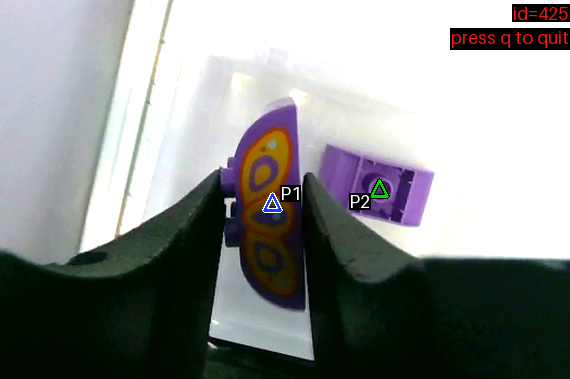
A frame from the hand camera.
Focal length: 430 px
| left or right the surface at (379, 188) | right |
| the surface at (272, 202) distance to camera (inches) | 5 |
